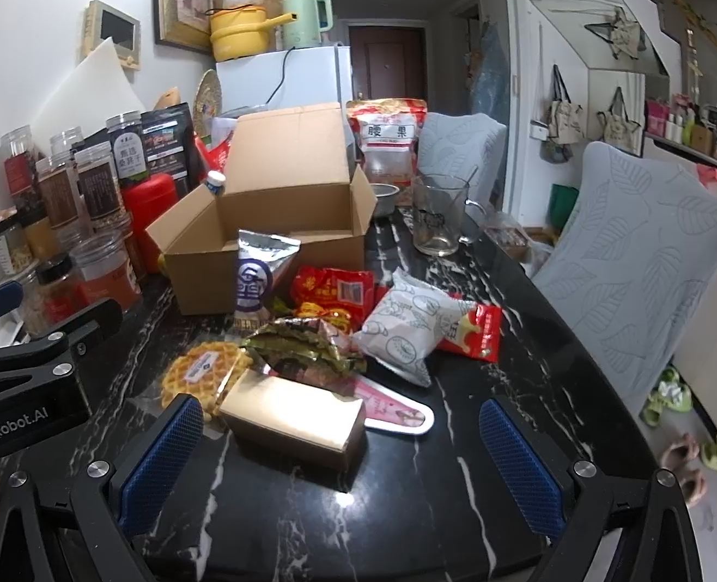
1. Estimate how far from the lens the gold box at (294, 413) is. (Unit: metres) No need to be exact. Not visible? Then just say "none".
0.21 m
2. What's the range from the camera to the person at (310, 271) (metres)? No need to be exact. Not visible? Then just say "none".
none
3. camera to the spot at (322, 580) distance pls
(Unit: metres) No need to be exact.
0.14 m
